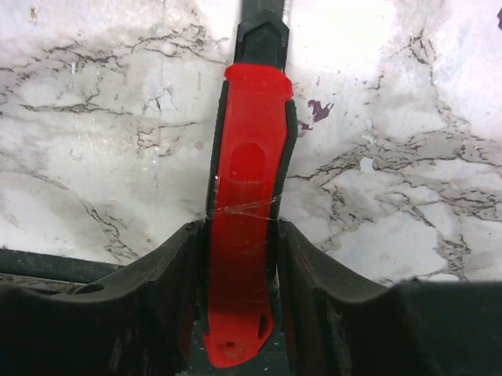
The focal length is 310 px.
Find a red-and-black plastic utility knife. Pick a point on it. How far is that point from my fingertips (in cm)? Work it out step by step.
Where the fingertips would meet: at (241, 230), depth ≈ 14.9 cm
Red-and-black plastic utility knife: at (255, 135), depth ≈ 11.5 cm
Forward = object depth − fingertip depth = 11.5 − 14.9 = -3.4 cm
Right of the fingertips ≈ 0.7 cm
Down from the fingertips ≈ -4.0 cm
Total distance = √(forward² + right² + down²) = √((-3.4)² + 0.7² + (-4.0)²) = 5.3 cm
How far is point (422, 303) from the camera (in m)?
0.032
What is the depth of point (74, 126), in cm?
13.5
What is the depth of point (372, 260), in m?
0.157
